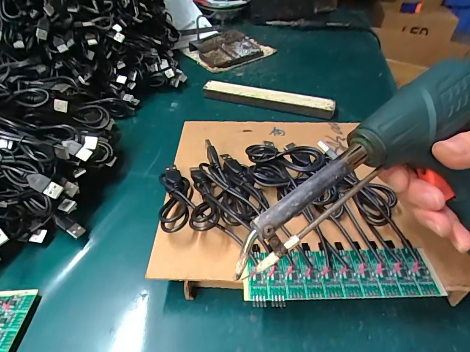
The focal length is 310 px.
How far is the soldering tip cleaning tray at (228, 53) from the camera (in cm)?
61.8
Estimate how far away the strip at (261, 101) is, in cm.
47.9
